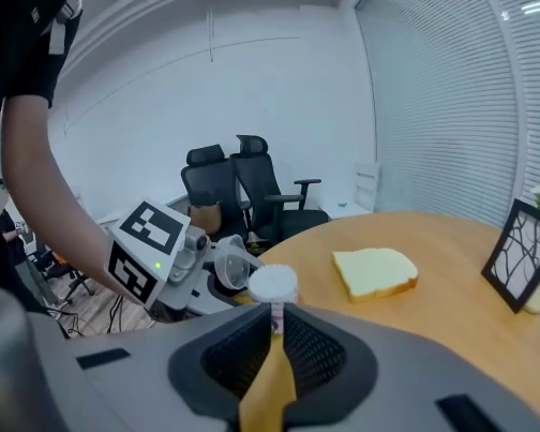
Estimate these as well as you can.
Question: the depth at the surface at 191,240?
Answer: About 0.17m

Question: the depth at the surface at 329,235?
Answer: About 0.39m

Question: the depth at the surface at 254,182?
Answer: About 1.24m

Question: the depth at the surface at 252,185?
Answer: About 1.22m

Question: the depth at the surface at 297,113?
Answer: About 1.35m

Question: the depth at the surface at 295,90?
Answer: About 1.28m

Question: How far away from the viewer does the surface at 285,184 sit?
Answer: About 1.56m

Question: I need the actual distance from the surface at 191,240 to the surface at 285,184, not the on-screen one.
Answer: About 1.45m

